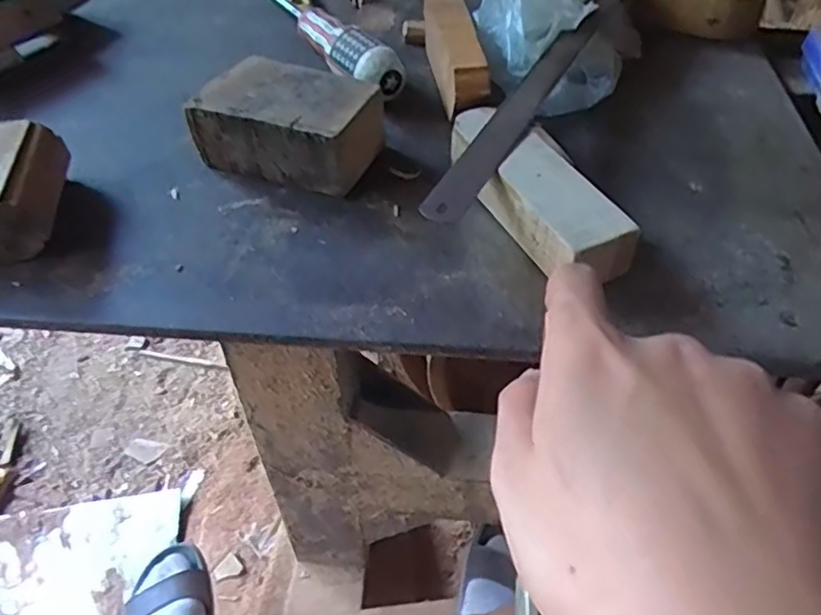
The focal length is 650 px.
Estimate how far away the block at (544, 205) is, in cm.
33.5
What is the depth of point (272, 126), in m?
0.353
